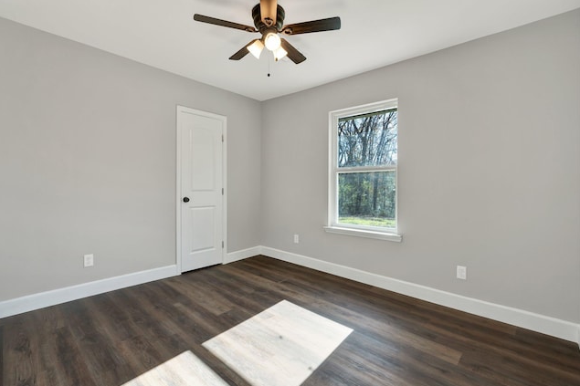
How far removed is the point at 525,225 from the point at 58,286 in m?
4.35

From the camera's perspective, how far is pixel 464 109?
2.51m

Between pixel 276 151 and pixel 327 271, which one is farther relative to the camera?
pixel 276 151

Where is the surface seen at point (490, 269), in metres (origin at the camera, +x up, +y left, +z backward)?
(-0.70, -1.83, -2.38)

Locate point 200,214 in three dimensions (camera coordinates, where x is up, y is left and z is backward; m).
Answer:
(-0.31, 1.26, -3.68)

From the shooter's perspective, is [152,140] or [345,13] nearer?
[345,13]

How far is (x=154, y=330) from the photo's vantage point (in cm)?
215

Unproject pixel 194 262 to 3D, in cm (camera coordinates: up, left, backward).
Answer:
(-96, 132, -361)

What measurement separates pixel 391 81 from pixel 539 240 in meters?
2.07

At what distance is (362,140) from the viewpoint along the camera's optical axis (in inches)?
132

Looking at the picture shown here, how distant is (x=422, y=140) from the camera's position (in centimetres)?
279

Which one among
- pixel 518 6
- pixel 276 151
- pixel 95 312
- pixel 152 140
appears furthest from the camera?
pixel 276 151

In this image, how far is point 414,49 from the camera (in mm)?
2658

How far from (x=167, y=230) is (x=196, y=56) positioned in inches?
83.2

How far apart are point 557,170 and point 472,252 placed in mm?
935

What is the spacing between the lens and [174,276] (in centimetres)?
336

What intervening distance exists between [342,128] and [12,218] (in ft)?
11.8

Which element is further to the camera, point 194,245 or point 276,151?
point 276,151

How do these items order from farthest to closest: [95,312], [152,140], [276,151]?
[276,151], [152,140], [95,312]

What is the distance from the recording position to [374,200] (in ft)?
10.6

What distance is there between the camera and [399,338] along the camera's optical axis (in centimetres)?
207

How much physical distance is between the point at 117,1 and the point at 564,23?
3531 mm

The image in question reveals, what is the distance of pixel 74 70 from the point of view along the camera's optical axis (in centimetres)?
263
